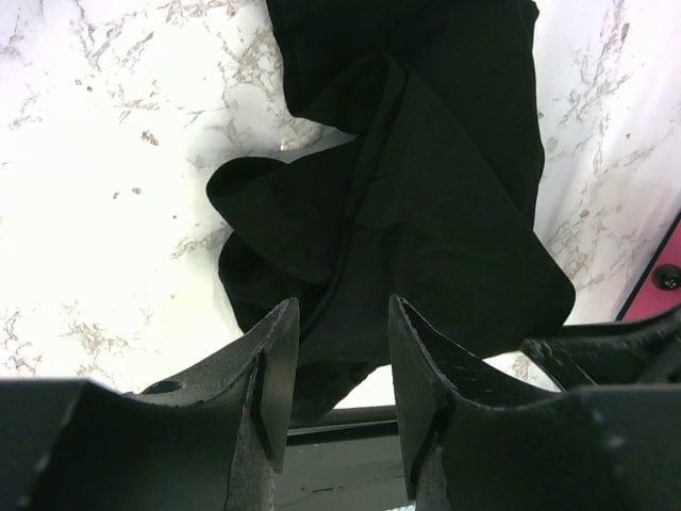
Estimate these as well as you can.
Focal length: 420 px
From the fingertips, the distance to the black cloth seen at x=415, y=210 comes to 0.136 m.
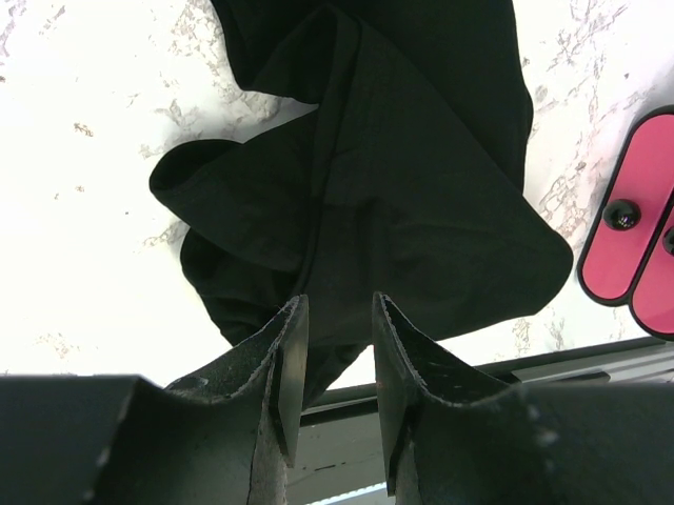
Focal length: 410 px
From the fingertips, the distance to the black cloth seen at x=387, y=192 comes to 0.113 m.
